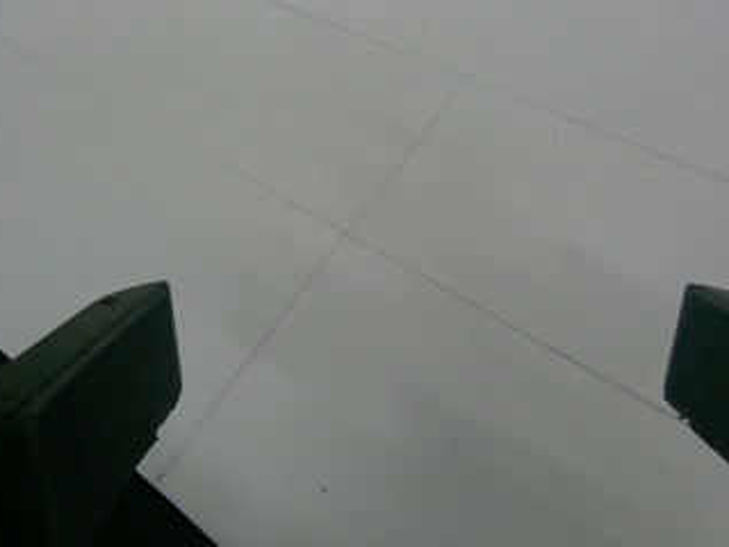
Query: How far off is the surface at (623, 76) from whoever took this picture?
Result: It's 0.209 m away.
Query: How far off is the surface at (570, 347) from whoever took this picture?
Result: It's 0.165 m away.
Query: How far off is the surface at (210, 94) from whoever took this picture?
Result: It's 0.235 m away.
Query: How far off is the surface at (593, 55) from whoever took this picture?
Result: It's 0.216 m away.
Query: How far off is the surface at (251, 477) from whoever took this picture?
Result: It's 0.162 m away.
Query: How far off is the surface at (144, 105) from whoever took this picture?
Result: It's 0.237 m away.
